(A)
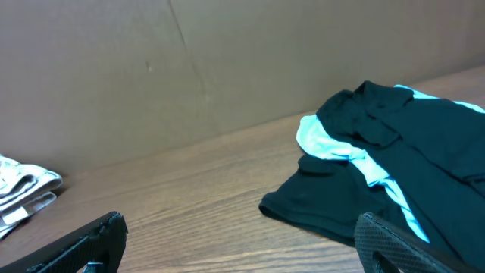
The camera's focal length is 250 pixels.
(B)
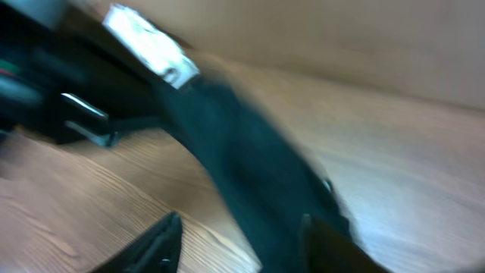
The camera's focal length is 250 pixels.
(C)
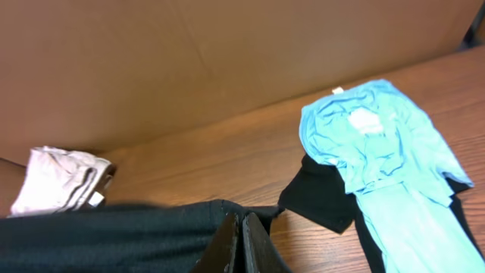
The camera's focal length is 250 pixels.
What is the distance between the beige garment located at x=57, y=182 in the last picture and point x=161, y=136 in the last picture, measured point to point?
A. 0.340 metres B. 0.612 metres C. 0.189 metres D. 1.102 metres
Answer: A
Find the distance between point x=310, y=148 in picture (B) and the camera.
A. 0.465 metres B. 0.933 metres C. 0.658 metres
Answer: A
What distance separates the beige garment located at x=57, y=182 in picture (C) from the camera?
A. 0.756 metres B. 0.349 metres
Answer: A
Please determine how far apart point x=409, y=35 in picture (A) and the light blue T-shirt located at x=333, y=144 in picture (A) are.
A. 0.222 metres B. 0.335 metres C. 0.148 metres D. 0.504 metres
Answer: B
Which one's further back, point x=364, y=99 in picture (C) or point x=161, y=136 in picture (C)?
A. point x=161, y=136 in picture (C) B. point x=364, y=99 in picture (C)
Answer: A
